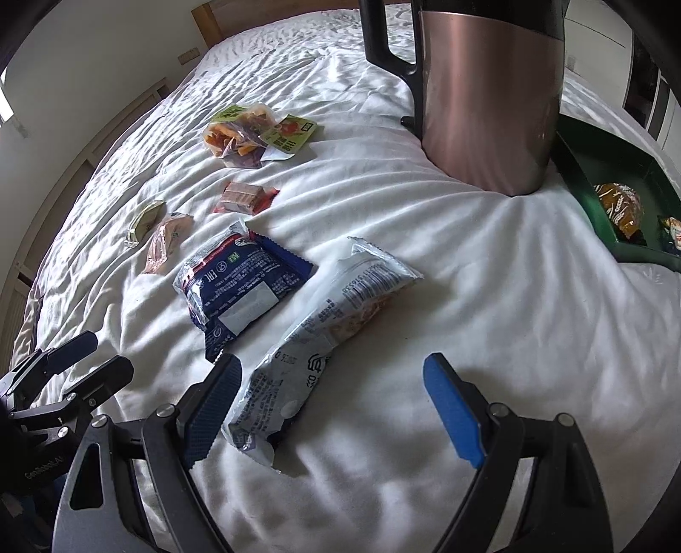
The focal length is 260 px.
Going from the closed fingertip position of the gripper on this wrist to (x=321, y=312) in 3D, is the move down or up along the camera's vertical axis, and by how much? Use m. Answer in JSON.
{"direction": "up", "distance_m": 0.024}

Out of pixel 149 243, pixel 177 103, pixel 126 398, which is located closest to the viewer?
pixel 126 398

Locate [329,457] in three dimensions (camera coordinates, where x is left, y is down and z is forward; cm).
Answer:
(0.1, 9.1, 11.7)

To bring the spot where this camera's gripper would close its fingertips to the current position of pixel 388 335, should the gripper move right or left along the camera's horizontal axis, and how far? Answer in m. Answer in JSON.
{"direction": "right", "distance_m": 0.030}

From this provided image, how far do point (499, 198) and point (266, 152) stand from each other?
0.722 ft

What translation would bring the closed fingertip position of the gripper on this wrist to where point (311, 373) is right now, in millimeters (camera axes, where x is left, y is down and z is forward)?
(12, 11, 5)

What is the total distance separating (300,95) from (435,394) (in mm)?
410

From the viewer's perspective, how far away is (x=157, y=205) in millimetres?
249

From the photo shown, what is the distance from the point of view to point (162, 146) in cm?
38.7

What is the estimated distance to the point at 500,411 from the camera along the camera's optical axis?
6.5 centimetres

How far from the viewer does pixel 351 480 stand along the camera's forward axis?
108 millimetres

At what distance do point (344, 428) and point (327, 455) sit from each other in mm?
18

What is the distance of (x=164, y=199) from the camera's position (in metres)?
0.260

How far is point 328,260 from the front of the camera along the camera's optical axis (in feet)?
0.557

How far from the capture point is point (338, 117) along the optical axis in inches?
10.26

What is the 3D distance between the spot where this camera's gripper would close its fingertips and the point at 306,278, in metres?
0.060

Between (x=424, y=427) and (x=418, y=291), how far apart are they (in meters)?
0.076

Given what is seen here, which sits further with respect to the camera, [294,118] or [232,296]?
[294,118]

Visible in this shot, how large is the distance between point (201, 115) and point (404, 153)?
0.457m

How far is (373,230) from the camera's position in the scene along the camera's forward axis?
0.560 feet

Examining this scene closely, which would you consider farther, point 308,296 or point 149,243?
point 149,243

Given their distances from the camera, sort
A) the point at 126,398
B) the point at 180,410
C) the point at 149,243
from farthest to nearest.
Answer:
the point at 149,243 > the point at 126,398 > the point at 180,410

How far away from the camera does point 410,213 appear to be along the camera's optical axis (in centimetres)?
17.1

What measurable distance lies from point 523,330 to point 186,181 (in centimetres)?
35.4

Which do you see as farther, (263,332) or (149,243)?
(149,243)

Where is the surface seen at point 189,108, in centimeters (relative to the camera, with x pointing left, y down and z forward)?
(35.9, -44.5, 47.6)

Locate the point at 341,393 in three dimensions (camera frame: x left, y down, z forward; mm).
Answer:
(-5, 59, 133)
